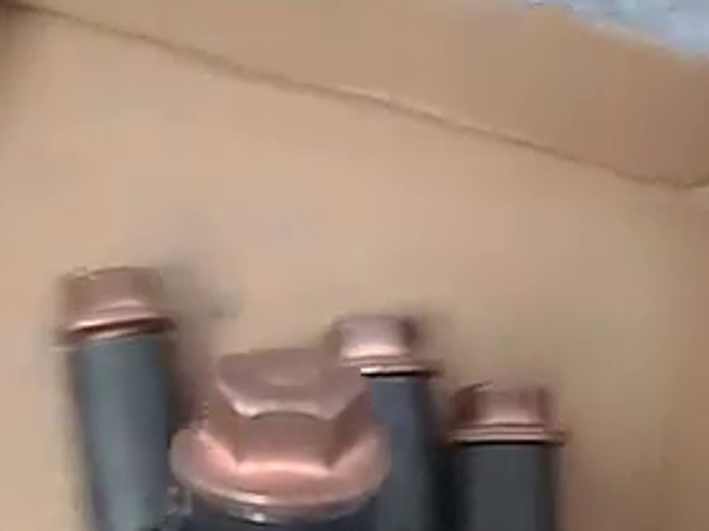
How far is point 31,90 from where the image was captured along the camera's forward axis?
21.3 cm

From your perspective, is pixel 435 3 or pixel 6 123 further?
pixel 6 123

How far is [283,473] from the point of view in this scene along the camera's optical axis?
103mm

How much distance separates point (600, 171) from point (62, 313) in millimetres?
101

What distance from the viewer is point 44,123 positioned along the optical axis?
8.31 inches

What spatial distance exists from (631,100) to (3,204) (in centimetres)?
11.0

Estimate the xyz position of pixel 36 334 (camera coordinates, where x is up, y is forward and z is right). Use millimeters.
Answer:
(-12, 198, -55)

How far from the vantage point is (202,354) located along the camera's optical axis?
0.651 ft

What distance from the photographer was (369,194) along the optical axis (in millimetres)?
211

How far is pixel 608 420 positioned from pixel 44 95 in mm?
117

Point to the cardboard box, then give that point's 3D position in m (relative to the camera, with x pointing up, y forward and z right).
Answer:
(357, 41), at (0.038, 0.200, 0.000)

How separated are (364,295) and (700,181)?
6.4cm

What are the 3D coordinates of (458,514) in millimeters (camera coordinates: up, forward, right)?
(-39, 178, 17)

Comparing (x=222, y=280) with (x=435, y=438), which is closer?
(x=435, y=438)

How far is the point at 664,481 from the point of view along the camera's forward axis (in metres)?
0.19

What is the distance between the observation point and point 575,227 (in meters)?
0.21

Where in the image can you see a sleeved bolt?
(275,524)

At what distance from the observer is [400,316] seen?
0.20 metres
